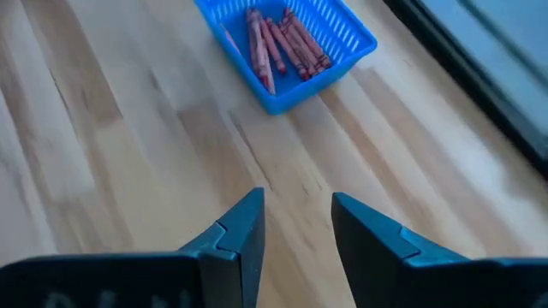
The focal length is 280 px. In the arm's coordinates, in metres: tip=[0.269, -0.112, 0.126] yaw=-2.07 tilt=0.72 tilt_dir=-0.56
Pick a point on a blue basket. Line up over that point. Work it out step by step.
Blue basket: at (347, 42)
Spot straight below the gripper: (283, 232)
Offset right in the image ≈ 0.059 m
Offset up in the image ≈ 0.173 m
Image right, in the arm's axes = (cos(yaw), sin(yaw)) = (cos(-2.07), sin(-2.07)) = (-0.479, -0.878)
Image up, in the arm's axes = (-sin(yaw), cos(yaw)) = (0.878, -0.479)
Move = offset right × image right + offset up × image up = 0.059 × (-0.479, -0.878) + 0.173 × (0.878, -0.479) = (0.124, -0.135) m
New position = tip + move = (0.269, -0.112) + (0.124, -0.135) = (0.393, -0.247) m
Distance to move = √(0.124² + (-0.135)²) = 0.183 m
Lined up before moving (within 0.02 m)? 0.183 ≥ 0.02, so no
